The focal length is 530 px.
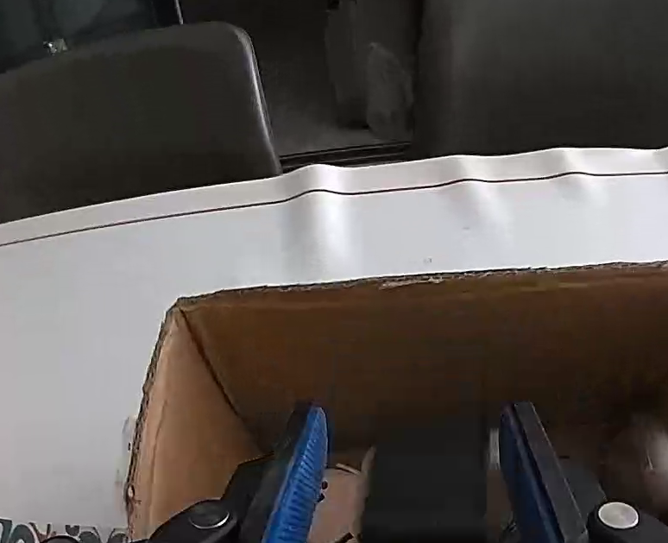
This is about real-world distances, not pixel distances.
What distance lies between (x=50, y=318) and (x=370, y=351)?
0.317m

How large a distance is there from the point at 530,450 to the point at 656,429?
20.4 cm

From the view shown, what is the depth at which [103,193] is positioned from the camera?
52.0cm

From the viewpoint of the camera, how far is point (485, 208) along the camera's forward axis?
0.418 metres

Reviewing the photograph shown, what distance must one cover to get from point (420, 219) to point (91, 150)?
13.49 inches

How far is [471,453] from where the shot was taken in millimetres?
125

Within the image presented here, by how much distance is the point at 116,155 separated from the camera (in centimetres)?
50.3

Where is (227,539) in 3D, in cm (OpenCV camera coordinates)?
(-1.8, 4.2, 7.6)

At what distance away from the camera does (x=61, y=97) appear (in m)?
0.478

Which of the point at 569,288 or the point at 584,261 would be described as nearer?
the point at 569,288

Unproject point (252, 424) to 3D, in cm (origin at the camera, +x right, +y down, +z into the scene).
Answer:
(-4.3, 7.6, 25.9)

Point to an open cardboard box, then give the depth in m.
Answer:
(469,335), 0.201 m

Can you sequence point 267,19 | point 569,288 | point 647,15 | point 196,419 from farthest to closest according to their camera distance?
point 267,19 → point 647,15 → point 196,419 → point 569,288

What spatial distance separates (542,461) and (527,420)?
0.014m

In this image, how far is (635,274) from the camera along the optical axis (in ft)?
0.581

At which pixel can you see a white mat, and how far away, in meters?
(504,213), 0.413 meters

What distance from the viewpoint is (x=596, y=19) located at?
0.532 m

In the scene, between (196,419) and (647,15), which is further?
(647,15)

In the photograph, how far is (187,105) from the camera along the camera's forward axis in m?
0.479
